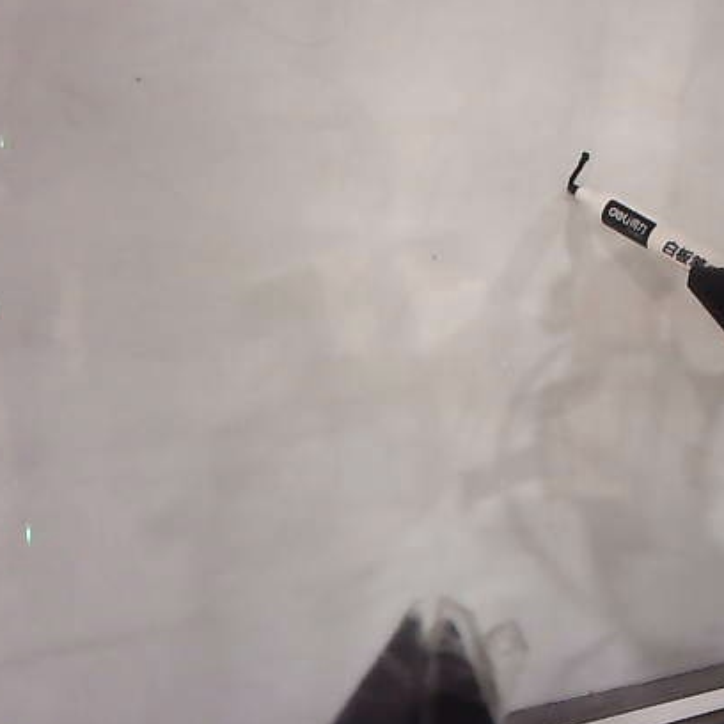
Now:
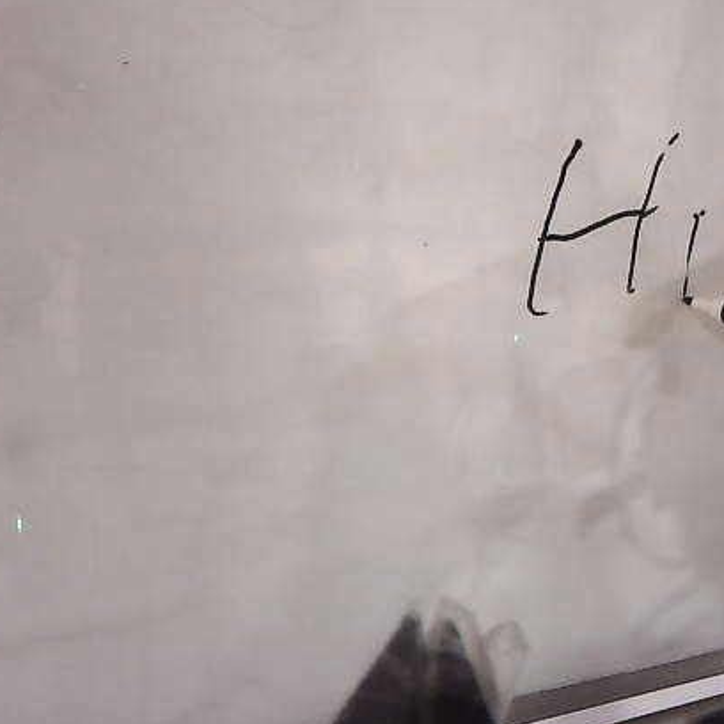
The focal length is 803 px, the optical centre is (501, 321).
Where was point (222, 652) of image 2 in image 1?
[229, 664]
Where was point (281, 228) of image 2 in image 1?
[289, 240]
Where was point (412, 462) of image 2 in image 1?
[419, 473]
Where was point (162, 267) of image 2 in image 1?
[171, 279]
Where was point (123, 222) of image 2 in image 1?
[132, 235]
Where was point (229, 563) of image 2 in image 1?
[237, 575]
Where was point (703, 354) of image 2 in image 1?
[710, 365]
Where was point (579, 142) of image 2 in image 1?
[586, 155]
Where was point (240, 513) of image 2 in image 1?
[247, 525]
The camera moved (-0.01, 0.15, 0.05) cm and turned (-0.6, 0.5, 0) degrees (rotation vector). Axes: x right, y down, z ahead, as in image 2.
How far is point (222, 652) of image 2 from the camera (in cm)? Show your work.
Same point in image 1: (229, 664)
Lens distortion: small
Without the rotation = (229, 664) rotated by (0.6, -0.5, 0) degrees = (222, 655)
Shift in y = 655 − 652 = 3 px, too small to triangulate
Depth by eye ≈ 38.0 cm
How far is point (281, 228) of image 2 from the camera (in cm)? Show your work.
Same point in image 1: (289, 240)
Lens distortion: small
Without the rotation = (289, 240) rotated by (0.6, -0.5, 0) degrees = (281, 231)
Shift in y = 231 − 228 = 3 px, too small to triangulate
Depth by eye ≈ 34.1 cm
